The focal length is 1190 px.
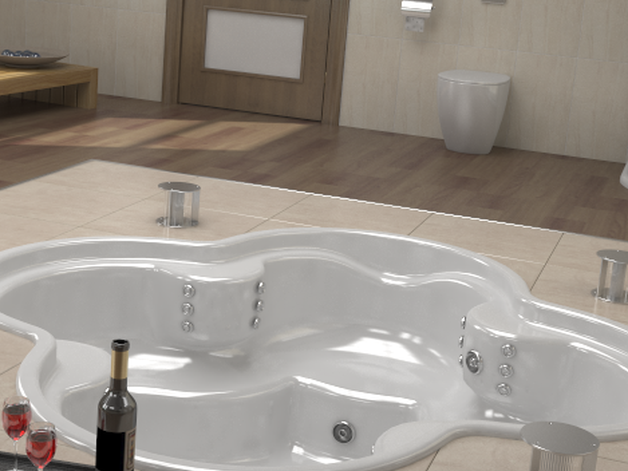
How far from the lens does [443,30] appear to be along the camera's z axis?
6.18 meters

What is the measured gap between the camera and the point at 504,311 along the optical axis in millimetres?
3654

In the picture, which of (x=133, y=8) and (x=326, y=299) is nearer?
(x=326, y=299)

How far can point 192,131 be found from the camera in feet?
19.4

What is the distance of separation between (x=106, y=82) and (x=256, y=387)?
138 inches

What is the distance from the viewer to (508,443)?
2587 millimetres

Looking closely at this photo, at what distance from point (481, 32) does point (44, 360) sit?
3896mm

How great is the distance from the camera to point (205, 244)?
3857 mm

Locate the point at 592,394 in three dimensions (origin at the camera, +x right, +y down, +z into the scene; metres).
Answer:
(0.79, 0.45, 3.40)

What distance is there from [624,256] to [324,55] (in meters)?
3.06

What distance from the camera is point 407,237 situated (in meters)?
4.15

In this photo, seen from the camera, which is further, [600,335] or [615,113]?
[615,113]

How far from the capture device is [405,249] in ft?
13.6

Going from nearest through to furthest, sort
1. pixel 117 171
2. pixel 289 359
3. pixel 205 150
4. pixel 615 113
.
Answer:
pixel 289 359 → pixel 117 171 → pixel 205 150 → pixel 615 113

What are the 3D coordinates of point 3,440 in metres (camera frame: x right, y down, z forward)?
(-0.62, 0.41, 2.38)

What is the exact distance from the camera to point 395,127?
6377mm

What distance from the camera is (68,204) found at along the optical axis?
4.30 metres

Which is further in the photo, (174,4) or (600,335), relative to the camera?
(174,4)

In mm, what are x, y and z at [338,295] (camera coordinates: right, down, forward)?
(83, 208, 4170)

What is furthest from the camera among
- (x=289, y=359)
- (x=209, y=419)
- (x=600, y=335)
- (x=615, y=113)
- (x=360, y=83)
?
(x=360, y=83)

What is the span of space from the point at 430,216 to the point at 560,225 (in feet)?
1.65

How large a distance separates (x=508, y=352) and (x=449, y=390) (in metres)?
0.50

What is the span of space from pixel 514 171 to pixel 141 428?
254cm
